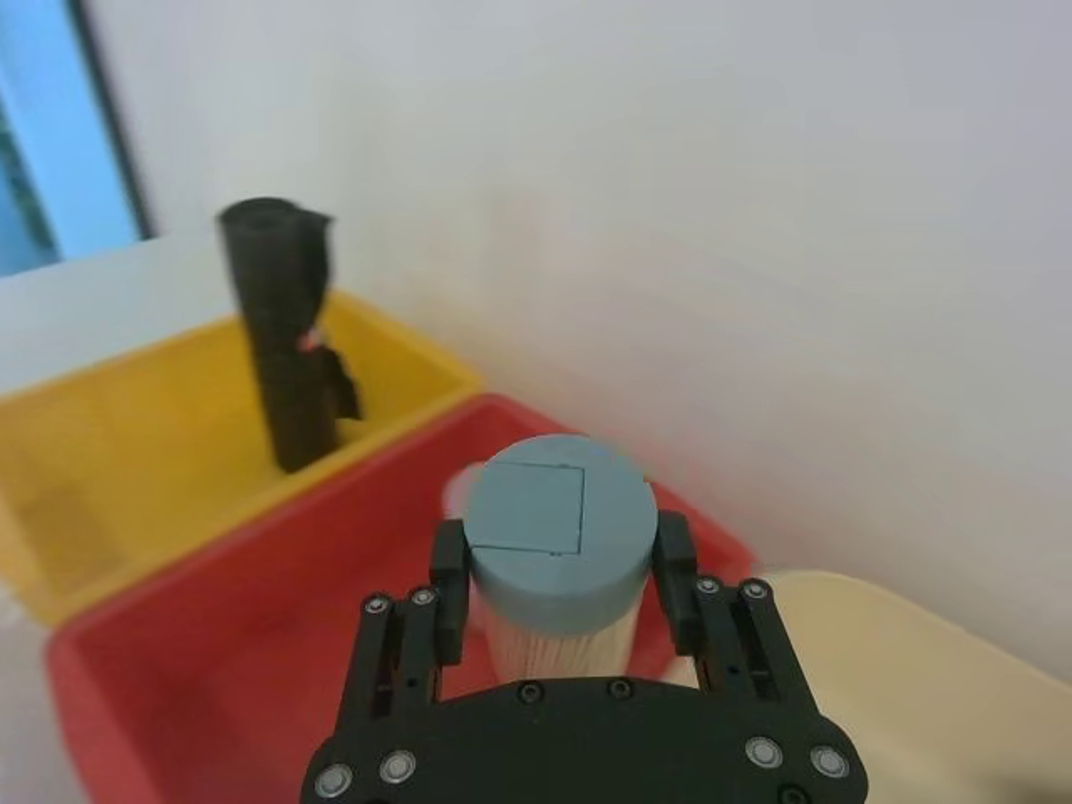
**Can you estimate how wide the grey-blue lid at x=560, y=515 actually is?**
I'd estimate 0.047 m.

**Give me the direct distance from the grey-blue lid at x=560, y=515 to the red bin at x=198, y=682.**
Around 0.232 m.

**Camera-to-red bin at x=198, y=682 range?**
It's 0.298 m away.

